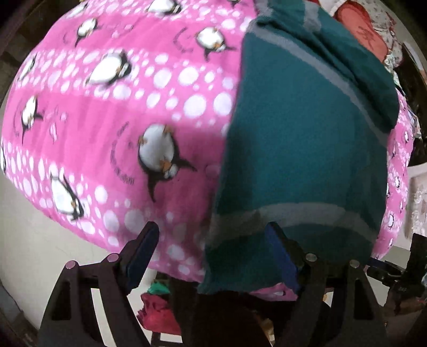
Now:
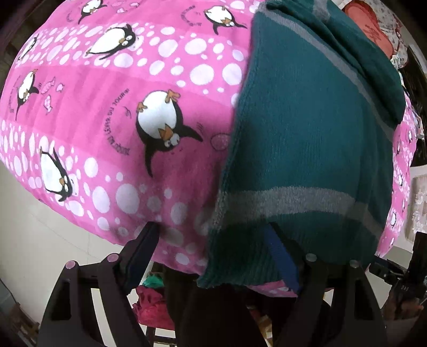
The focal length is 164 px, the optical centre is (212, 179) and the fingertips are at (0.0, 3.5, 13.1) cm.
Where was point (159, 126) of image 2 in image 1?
[159, 158]
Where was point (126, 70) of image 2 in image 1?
[125, 102]
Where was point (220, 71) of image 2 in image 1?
[211, 102]
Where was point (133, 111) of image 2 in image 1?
[135, 144]
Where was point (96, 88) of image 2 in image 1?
[98, 120]
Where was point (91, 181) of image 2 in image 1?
[102, 206]
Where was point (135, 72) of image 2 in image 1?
[133, 104]
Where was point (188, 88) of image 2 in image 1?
[182, 121]
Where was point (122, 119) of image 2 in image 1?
[125, 151]
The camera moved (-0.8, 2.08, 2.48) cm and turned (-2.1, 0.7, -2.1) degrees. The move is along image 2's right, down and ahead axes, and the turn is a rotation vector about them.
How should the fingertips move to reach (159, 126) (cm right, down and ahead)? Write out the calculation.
Same point in image 1: (159, 158)
Lens distortion: too large to triangulate
Depth ~ 15.1 cm
Right of the camera ~ -5.2 cm
Down from the camera ~ -5.2 cm
Offset = (right, down, depth) - fingertips = (-5.2, -5.2, 15.1) - (0.0, 3.5, 13.1) = (-5.2, -8.7, 2.0) cm
Would closing now pinch that exact spot? no
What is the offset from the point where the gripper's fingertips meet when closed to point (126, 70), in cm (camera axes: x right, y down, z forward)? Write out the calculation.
Same point in image 1: (125, 102)
Lens distortion: too large to triangulate
Depth ~ 14.4 cm
Right of the camera ~ -10.2 cm
Down from the camera ~ -13.1 cm
Offset = (right, down, depth) - fingertips = (-10.2, -13.1, 14.4) - (0.0, 3.5, 13.1) = (-10.2, -16.6, 1.3) cm
Would closing now pinch that exact spot? no
